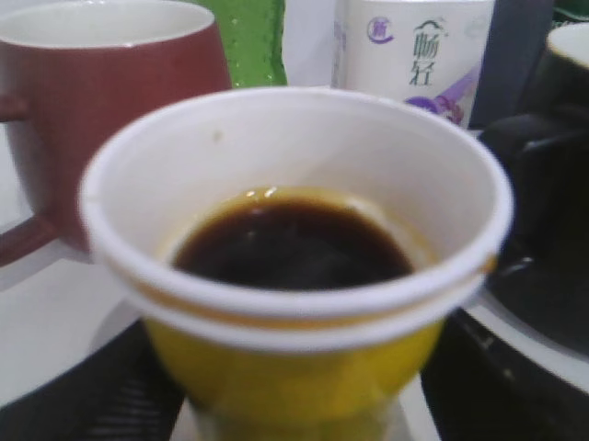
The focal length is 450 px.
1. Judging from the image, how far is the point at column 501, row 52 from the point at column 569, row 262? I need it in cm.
roughly 16.6 cm
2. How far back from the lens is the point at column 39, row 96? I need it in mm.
roughly 141 mm
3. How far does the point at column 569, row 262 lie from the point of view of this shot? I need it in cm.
roughly 13.7 cm
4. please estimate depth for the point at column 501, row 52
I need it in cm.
roughly 26.1 cm
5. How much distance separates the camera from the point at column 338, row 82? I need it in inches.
roughly 7.6 in
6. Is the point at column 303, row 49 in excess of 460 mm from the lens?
nope
